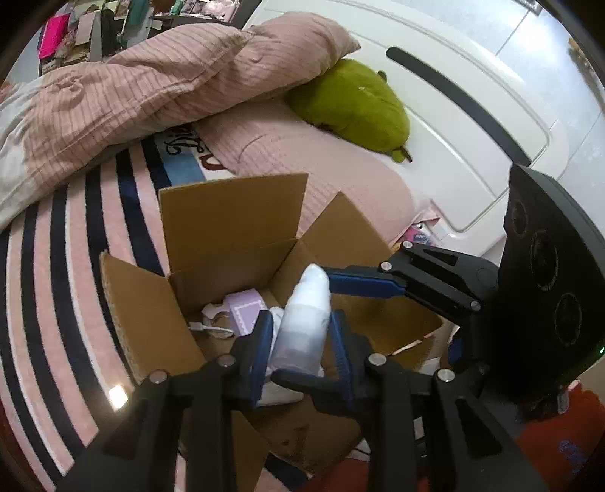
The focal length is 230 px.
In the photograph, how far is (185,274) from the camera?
17.0 centimetres

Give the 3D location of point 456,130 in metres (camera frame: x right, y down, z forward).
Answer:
(0.411, -0.333, 0.444)

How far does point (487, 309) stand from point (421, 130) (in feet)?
1.971

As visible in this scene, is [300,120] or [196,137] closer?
[196,137]

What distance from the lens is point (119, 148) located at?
31.4 centimetres

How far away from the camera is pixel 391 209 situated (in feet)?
1.286

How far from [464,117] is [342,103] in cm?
34.0

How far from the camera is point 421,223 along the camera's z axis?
1.798 feet

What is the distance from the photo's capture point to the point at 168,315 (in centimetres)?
12.7

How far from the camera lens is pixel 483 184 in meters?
0.444

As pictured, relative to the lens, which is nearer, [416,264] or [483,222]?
[416,264]

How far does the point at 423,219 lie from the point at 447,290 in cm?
50.3

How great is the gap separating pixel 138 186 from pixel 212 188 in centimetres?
27.7

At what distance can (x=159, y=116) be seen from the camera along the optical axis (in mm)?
305

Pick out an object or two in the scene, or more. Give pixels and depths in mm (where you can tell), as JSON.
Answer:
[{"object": "open cardboard box", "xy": [233, 215], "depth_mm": 171}, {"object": "white cable", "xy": [212, 329]}, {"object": "white pump bottle", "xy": [305, 322], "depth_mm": 102}]

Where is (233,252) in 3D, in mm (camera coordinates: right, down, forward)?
(-59, -3, 193)

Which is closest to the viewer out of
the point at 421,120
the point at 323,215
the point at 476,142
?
the point at 323,215

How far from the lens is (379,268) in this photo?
5.23 inches
